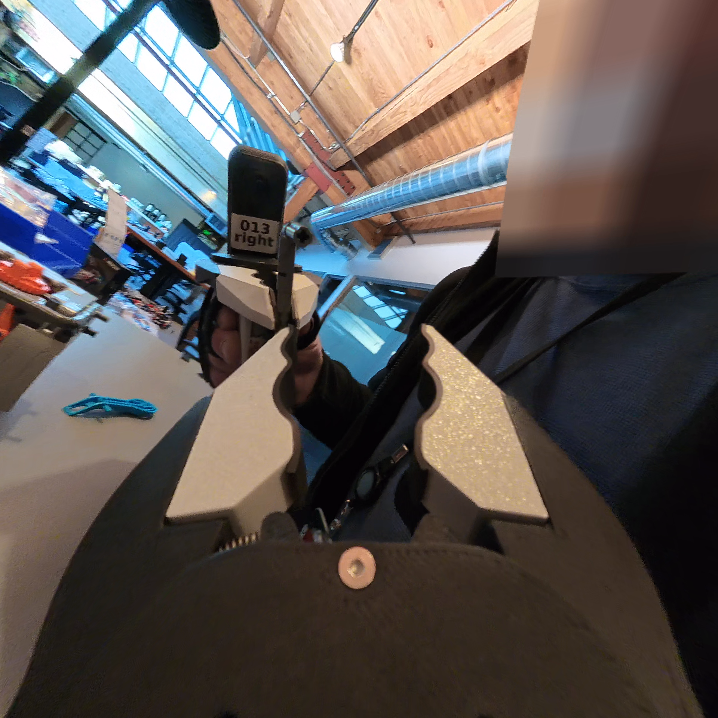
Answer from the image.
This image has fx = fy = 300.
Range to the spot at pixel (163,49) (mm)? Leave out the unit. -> 4349
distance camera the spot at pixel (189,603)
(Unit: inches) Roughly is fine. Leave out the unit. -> 2
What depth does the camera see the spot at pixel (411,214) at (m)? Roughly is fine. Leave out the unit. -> 4.09
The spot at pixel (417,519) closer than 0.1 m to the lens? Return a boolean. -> false
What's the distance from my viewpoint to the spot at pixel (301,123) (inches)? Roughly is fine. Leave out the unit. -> 145
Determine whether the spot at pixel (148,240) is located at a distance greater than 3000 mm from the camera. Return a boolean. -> false
